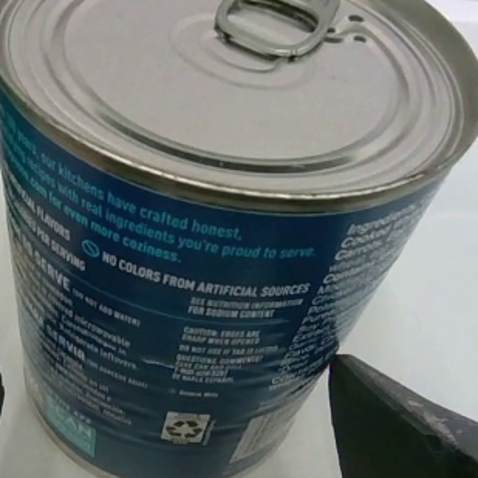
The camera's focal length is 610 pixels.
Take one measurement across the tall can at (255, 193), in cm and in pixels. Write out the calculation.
Physical size ≈ 7.4 cm
Opposite edges: (9, 224), (448, 169)
Size in pixels = √((448 - 9)² + (224 - 169)²) = 442 px
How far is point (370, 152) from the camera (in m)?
0.09
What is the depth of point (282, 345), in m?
0.11
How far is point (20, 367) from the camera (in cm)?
17.7
